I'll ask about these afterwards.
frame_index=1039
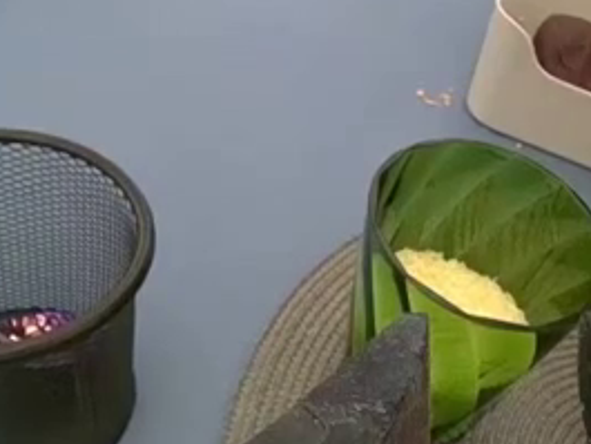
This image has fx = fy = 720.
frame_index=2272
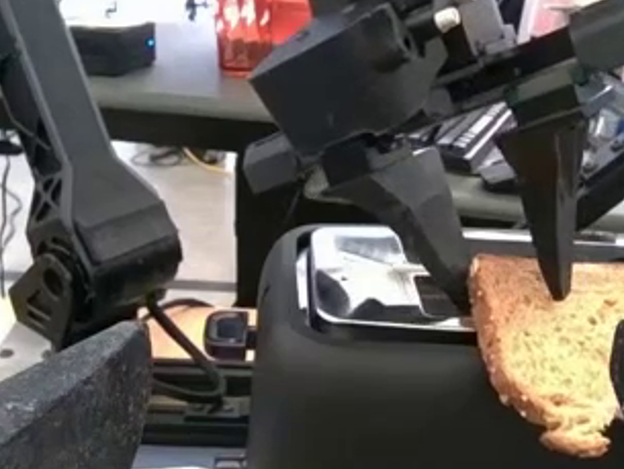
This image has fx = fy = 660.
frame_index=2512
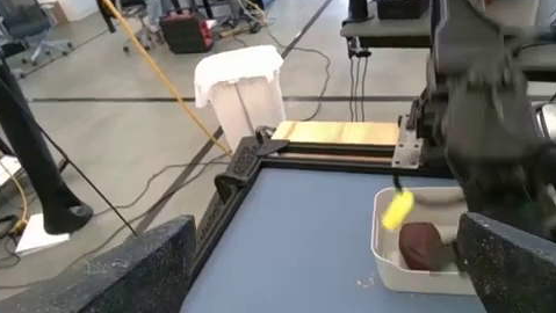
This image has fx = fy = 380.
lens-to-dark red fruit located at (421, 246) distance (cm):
51
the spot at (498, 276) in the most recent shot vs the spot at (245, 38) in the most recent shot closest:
spot at (498, 276) in the most recent shot
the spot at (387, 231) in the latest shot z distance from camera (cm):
59
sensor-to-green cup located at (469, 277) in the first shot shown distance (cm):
30
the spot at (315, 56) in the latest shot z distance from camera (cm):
332
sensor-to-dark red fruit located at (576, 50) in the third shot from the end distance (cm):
46
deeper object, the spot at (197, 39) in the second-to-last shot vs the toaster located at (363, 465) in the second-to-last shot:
spot at (197, 39) in the second-to-last shot
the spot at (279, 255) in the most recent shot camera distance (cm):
63
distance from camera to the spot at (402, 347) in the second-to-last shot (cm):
25
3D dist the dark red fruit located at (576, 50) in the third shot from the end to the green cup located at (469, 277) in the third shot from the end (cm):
23
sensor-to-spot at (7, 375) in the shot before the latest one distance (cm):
46
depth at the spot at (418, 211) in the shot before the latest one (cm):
28
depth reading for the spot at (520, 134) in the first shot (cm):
47
